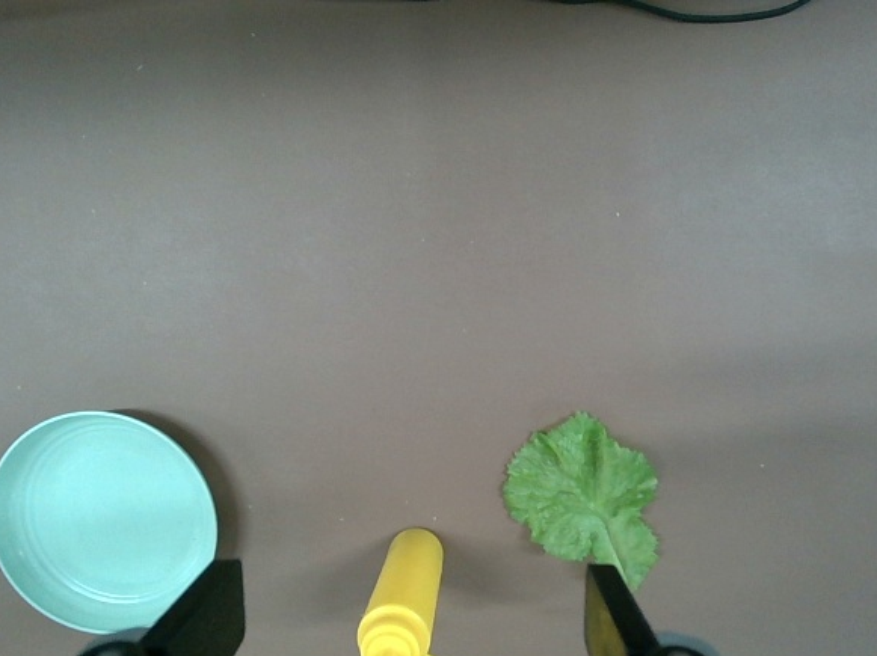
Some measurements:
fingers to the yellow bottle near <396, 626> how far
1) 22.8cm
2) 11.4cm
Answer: 1
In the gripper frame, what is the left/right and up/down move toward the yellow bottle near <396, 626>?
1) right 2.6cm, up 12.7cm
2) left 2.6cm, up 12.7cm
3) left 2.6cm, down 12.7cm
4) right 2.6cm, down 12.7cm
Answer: 3
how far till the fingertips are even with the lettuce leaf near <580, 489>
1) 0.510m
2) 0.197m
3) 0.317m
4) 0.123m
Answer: 3
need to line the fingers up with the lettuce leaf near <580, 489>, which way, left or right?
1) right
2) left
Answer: 1
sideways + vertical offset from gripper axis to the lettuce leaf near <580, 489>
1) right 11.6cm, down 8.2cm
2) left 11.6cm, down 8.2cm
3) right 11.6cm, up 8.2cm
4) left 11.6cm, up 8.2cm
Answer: 1
